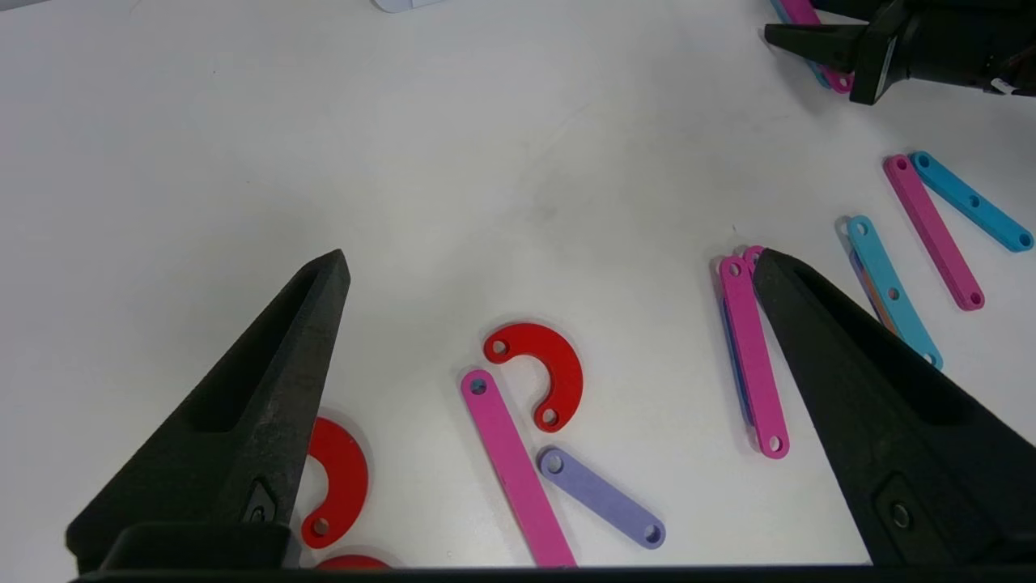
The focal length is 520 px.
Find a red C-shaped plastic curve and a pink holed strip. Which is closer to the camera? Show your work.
Red C-shaped plastic curve: at (336, 450), depth: about 28.0 cm
Pink holed strip: at (735, 268), depth: about 34.6 cm
Depths: 28.0 < 34.6
Closer: red C-shaped plastic curve
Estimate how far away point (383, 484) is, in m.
0.29
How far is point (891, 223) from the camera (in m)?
0.39
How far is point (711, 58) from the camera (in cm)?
38.9
